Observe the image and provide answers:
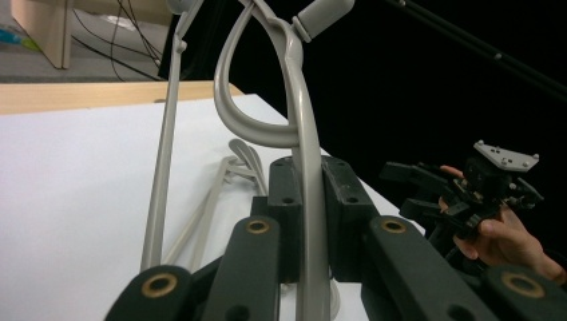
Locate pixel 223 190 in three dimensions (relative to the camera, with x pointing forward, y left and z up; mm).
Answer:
(421, 86, -43)

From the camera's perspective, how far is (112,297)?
0.26 meters

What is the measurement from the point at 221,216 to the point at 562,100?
40.17 inches

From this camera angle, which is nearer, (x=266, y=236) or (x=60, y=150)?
(x=266, y=236)

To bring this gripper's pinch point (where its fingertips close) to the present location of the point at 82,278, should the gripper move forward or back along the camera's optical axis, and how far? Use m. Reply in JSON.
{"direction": "forward", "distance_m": 0.142}

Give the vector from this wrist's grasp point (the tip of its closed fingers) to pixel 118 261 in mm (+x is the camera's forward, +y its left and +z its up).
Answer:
(168, 171, -91)

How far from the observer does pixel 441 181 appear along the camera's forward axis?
0.37 metres

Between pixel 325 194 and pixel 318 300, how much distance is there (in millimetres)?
29

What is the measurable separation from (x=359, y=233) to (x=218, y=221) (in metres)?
0.32

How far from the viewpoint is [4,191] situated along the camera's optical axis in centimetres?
28.1

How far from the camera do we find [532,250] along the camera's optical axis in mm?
330

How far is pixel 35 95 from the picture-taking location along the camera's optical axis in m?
0.41

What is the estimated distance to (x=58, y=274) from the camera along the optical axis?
25.0 centimetres

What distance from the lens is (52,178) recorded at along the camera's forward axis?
1.029ft

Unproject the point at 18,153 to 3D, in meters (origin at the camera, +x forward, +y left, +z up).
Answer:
(0.316, 0.292, 0.008)

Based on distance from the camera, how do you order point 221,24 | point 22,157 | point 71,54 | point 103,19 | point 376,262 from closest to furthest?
point 376,262
point 22,157
point 221,24
point 71,54
point 103,19

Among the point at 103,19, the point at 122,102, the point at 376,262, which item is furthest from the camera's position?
the point at 103,19

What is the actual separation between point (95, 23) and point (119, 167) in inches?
83.00

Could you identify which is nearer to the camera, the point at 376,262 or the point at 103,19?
the point at 376,262

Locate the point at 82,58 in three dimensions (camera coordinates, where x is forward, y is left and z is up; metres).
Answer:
(1.626, 1.137, 0.580)

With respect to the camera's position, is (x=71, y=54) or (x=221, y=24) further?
(x=71, y=54)

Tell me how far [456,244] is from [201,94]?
0.54 meters

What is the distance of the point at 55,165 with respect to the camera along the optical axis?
32.6cm

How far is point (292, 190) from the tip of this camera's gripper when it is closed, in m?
0.03

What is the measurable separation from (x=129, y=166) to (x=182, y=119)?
0.506 feet

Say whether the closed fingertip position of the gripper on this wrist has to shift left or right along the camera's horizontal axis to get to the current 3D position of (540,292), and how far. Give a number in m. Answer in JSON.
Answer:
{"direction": "right", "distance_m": 0.036}

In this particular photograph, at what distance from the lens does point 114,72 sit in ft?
5.45
